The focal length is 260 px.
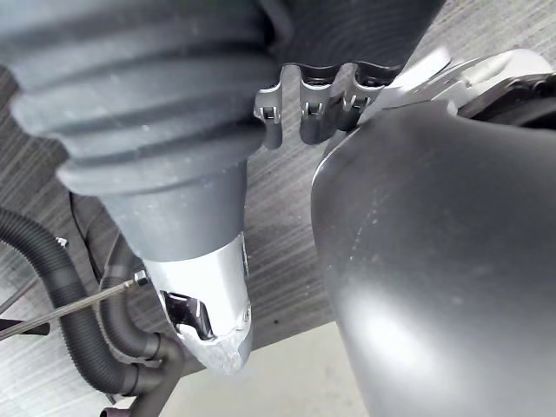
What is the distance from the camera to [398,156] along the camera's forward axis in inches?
3.80

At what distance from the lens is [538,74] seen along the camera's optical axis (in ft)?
0.39

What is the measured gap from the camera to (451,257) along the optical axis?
0.06 meters

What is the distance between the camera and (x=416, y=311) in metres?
0.06

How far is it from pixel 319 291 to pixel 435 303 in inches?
28.23

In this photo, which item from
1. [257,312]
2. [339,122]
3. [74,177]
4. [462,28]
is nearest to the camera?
[74,177]

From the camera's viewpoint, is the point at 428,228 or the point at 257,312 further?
the point at 257,312

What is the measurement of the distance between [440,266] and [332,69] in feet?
0.18

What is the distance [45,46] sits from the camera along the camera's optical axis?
0.03m

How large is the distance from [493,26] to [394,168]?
2.126 ft

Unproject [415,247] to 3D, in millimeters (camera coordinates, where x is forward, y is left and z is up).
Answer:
(70, -39, -8)

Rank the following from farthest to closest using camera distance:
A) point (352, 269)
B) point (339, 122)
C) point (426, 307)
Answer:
point (339, 122) > point (352, 269) > point (426, 307)

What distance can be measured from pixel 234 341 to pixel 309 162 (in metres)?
0.60

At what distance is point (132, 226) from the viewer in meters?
0.04

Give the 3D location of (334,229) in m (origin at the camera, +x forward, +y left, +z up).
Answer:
(0.104, -0.025, -0.005)

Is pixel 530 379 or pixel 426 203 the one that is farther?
pixel 426 203

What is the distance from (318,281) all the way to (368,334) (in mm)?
686

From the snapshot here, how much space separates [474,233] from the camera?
0.06m

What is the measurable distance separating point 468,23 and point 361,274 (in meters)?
0.67

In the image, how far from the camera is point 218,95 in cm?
3.6

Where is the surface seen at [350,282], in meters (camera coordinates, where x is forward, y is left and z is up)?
(0.083, -0.025, -0.021)

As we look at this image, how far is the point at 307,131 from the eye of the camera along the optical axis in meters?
0.16

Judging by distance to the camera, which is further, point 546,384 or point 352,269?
point 352,269
